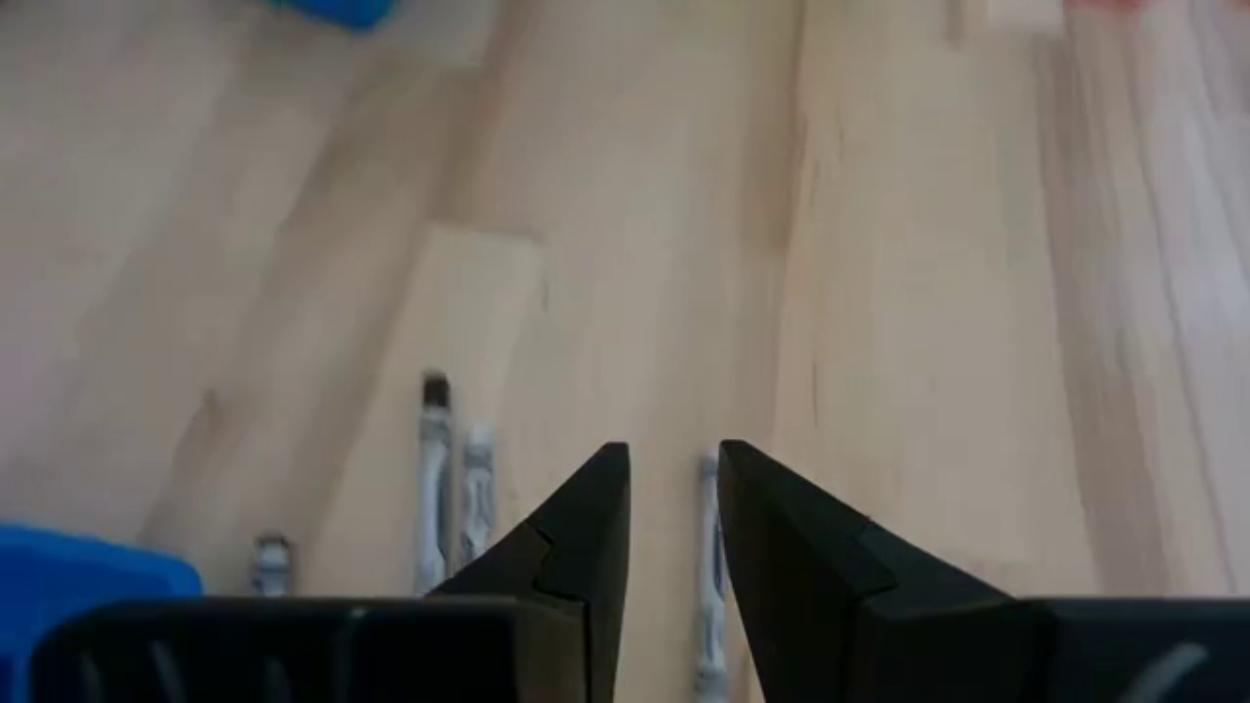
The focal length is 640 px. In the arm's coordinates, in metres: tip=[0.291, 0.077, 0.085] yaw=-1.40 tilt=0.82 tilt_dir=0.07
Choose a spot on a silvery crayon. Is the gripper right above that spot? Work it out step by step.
Silvery crayon: at (708, 577)
Spot straight below the gripper: (622, 550)
Offset right in the image ~ 0.026 m
Offset up in the image ~ -0.008 m
Image right, in the arm's axes = (cos(yaw), sin(yaw)) = (cos(-1.40), sin(-1.40)) = (0.170, -0.985)
Image up, in the arm's axes = (-sin(yaw), cos(yaw)) = (0.985, 0.170)
Move = offset right * image right + offset up * image up = 0.026 * (0.170, -0.985) + (-0.008) * (0.985, 0.170) = (-0.003, -0.027) m
Target = tip + move = (0.291, 0.077) + (-0.003, -0.027) = (0.288, 0.050) m
Distance to move = sqrt((-0.003)**2 + (-0.027)**2) = 0.027 m
Lined up (within 0.02 m)? 0.027 >= 0.02, so no
